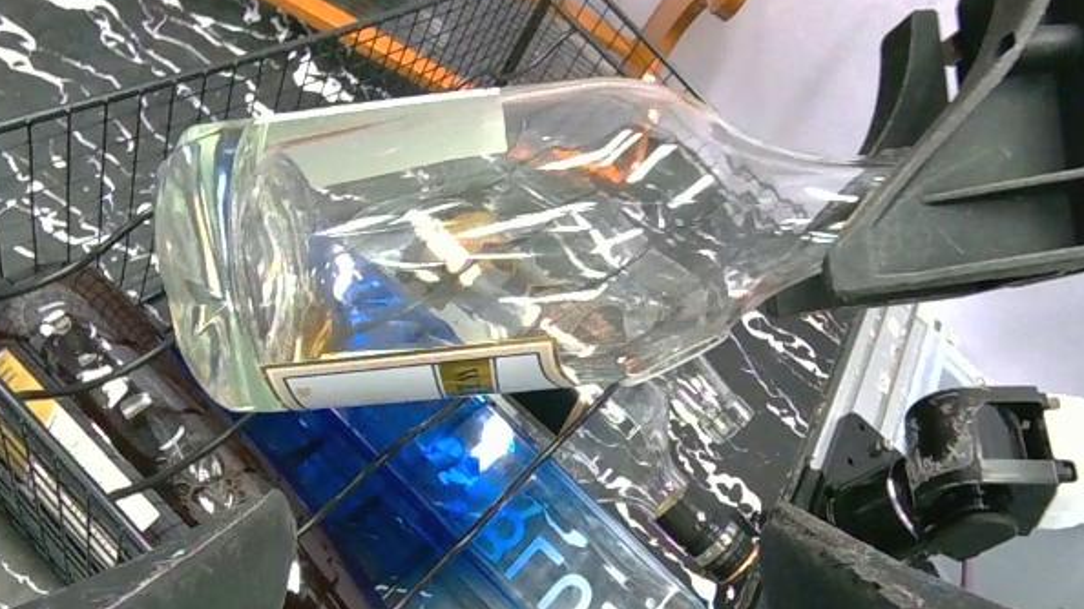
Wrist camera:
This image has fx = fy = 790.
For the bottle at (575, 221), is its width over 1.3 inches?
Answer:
Yep.
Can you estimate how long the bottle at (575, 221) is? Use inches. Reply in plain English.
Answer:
I'd guess 7.7 inches.
